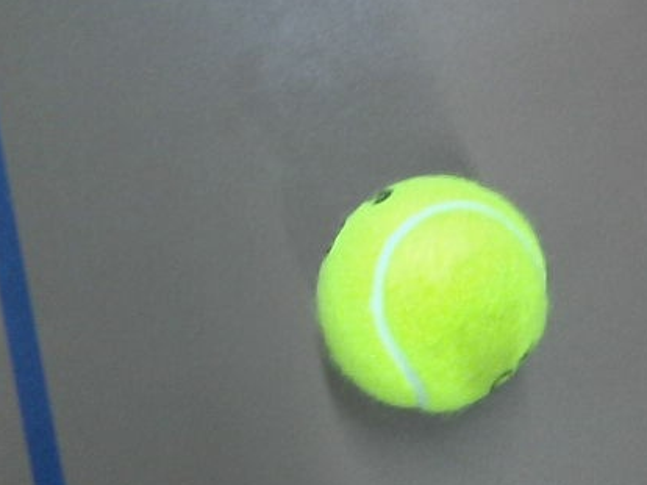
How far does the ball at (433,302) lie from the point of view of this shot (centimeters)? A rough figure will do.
19
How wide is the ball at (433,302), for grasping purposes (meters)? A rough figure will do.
0.07
